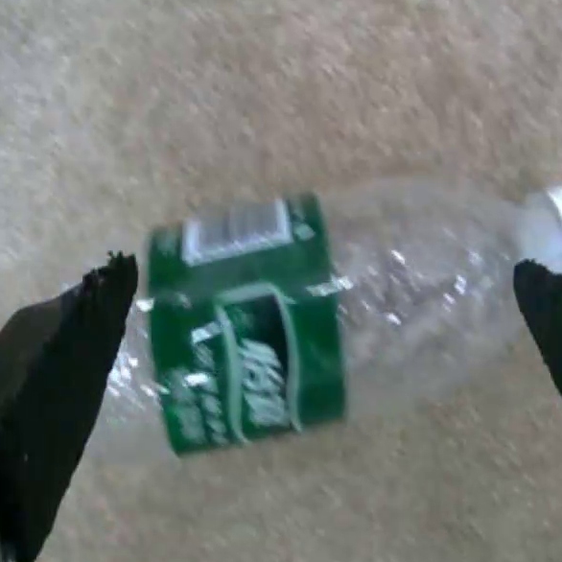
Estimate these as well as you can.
Q1. How much is the width of the green label seen at (243, 317)?
A1. 5.2 cm.

